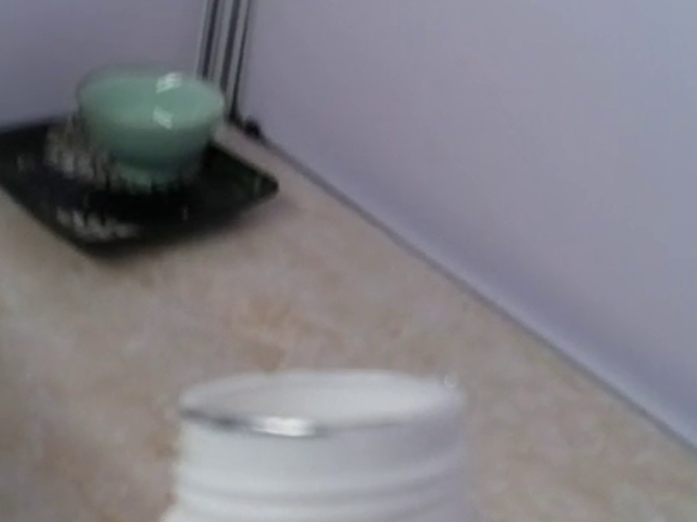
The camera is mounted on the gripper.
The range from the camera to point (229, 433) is 6.4 centimeters.
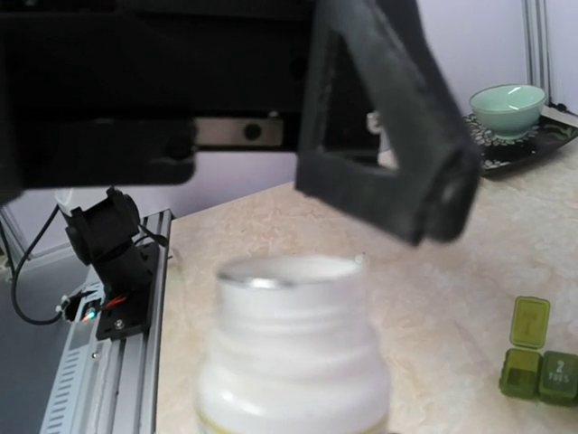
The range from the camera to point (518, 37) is 77.8 centimeters.
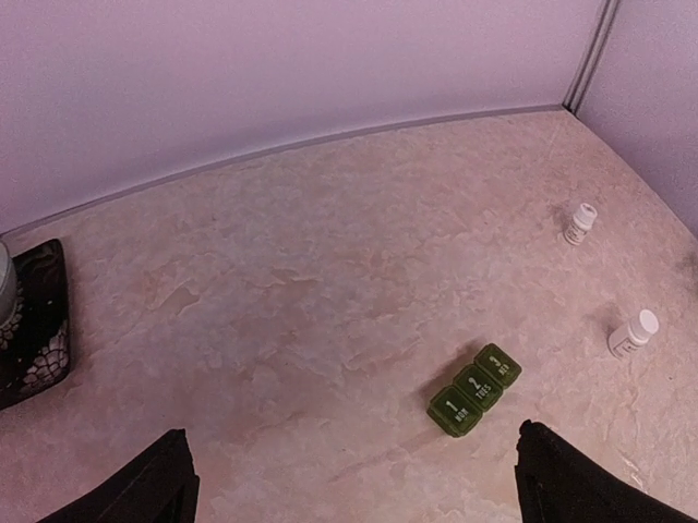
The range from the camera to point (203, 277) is 38.4 centimeters.
